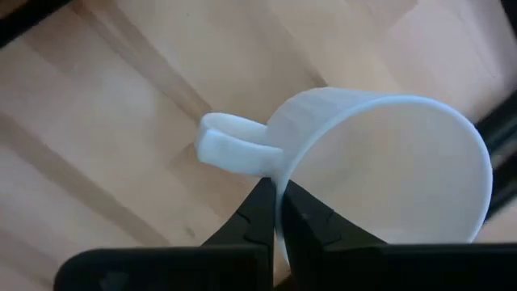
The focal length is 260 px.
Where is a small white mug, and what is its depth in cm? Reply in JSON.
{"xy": [380, 162], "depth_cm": 14.8}
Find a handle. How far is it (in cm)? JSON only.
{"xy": [230, 149], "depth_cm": 11.1}
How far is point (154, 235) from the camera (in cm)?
21.1
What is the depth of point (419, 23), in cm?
19.8
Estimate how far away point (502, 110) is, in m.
0.220
